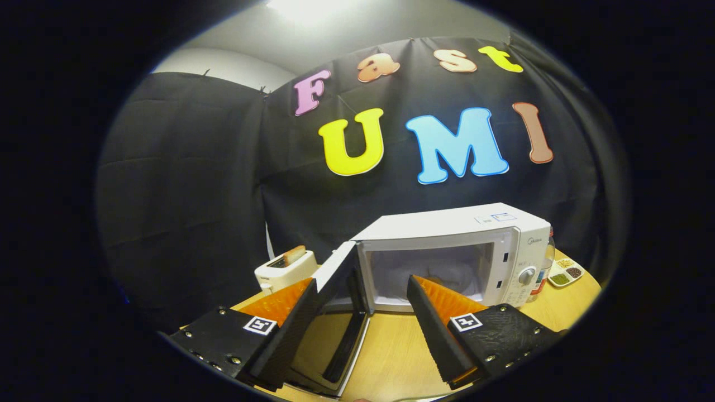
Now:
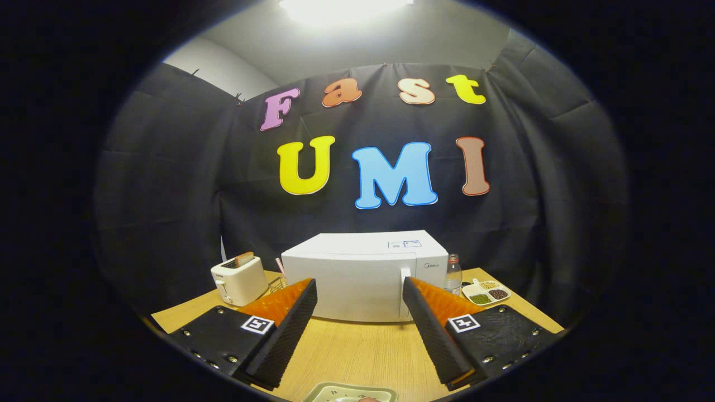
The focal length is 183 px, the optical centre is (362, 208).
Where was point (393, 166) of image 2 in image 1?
[455, 134]
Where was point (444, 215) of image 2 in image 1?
[516, 187]
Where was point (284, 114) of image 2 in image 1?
[319, 95]
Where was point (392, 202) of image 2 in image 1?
[460, 173]
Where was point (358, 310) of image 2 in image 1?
hidden
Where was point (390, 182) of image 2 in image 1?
[454, 151]
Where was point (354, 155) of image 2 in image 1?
[408, 125]
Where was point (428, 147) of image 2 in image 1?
[487, 112]
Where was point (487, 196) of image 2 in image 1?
[552, 164]
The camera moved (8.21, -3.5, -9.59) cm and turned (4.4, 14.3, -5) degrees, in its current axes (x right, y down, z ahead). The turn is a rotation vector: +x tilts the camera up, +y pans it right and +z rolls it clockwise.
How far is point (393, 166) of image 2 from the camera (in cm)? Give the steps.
Same point in image 1: (455, 134)
Lens distortion: too large to triangulate
Estimated depth ≈ 74.5 cm
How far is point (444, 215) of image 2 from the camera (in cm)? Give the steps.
Same point in image 1: (516, 187)
Lens distortion: too large to triangulate
Estimated depth ≈ 70.0 cm
